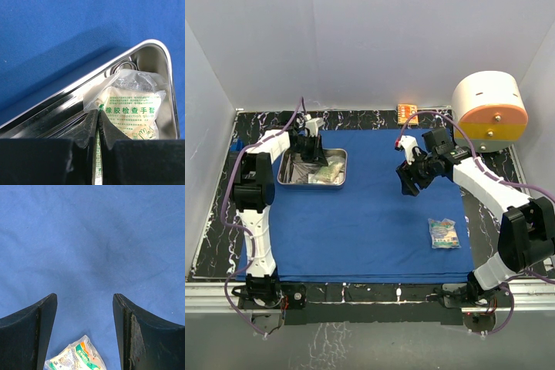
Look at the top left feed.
**How far is the glove packet seen at column 133, row 108 from me, looking through this camera? Round it. Reply in plain English.**
It's roughly 5 inches from the lens.

**closest to cam between the tray seen at column 95, row 73 and the point at column 106, row 141? Reply in plain English.**
Closer: the point at column 106, row 141

**What distance separates the tray seen at column 95, row 73 from the point at column 69, row 78? Round it. Reply in plain English.**
~1 inch

**Guess how far the point at column 172, row 30 is from the lens. Round it. Reply in plain English.**
Maybe 7 inches.

